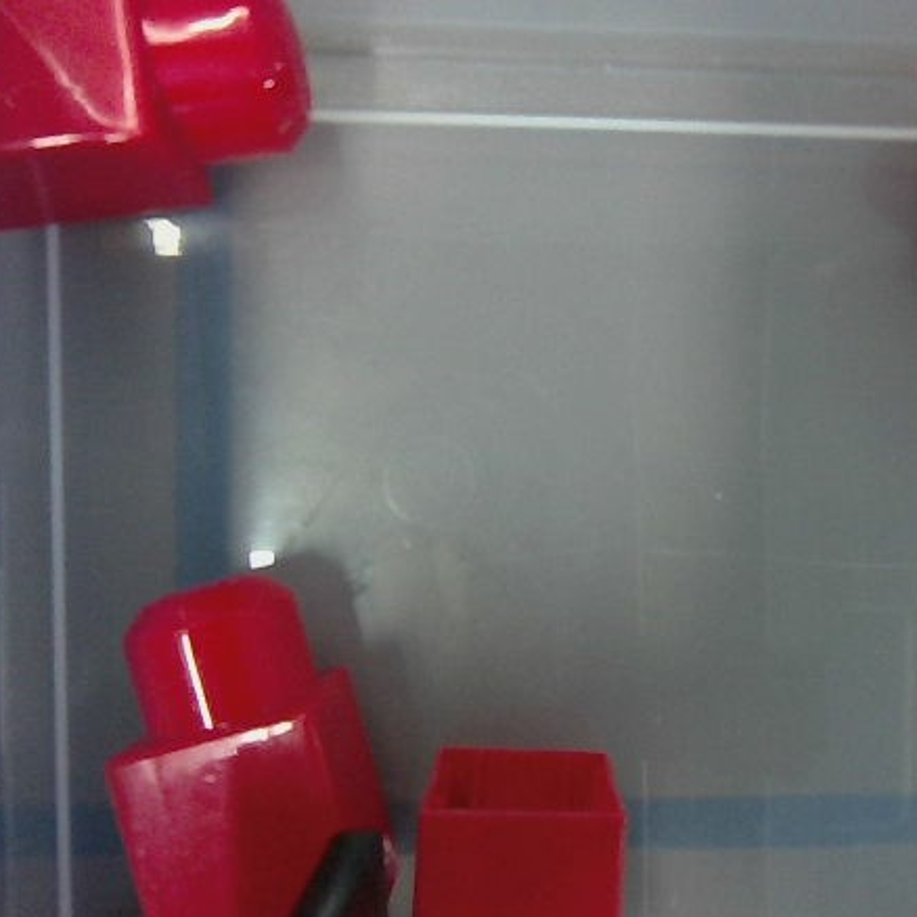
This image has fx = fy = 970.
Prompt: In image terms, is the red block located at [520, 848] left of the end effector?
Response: Yep.

